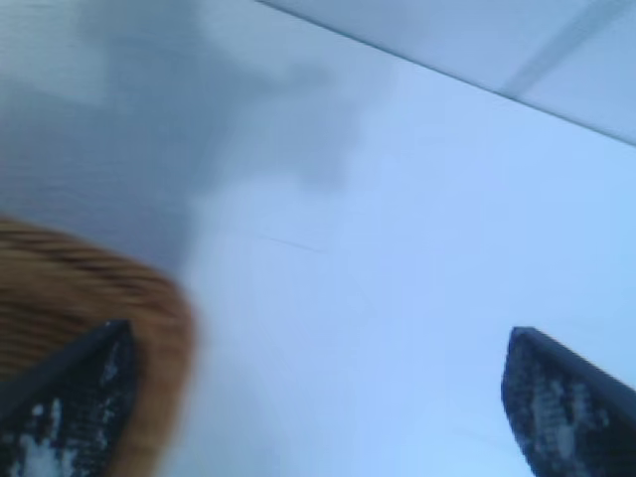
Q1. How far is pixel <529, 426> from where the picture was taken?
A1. 11.0 cm

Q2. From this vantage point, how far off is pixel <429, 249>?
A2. 26.4 cm

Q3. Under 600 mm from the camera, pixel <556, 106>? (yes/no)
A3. yes

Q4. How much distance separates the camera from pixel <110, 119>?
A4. 27.4 cm

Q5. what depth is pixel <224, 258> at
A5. 26.5 cm

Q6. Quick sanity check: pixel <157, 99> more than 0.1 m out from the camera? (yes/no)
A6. yes

